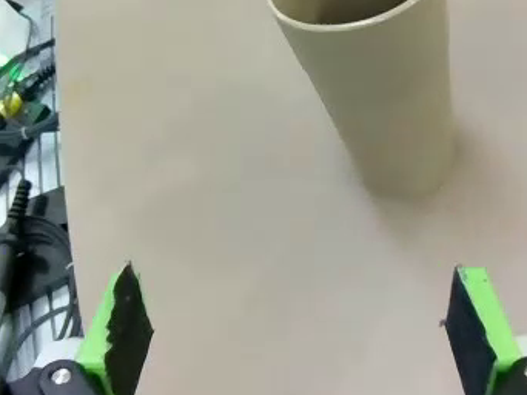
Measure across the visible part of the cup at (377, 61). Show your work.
True size ≈ 7.2 cm
Opposite edges: (317, 92), (448, 26)
Apparent size = √((448 − 317)² + (92 − 26)²) = 147 px
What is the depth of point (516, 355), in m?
0.10
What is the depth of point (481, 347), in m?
0.11
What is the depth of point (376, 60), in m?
0.25
